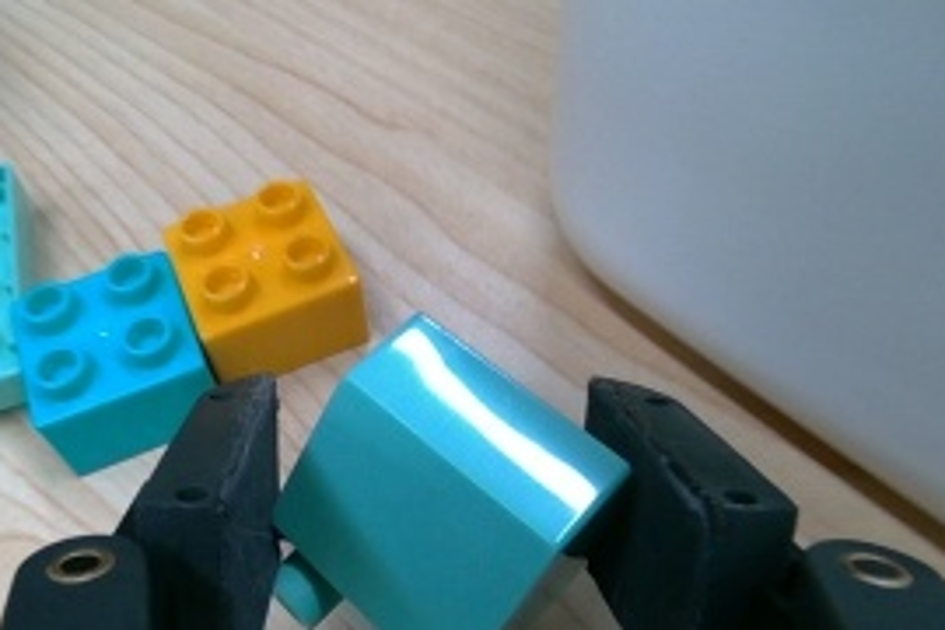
- Range to the blue brick at (117, 369)?
- Relative to the camera, the blue brick at (117, 369) sits at a depth of 13.5 centimeters.
- Quick check: width of the blue brick at (117, 369)?
- The blue brick at (117, 369) is roughly 3.1 centimeters across.
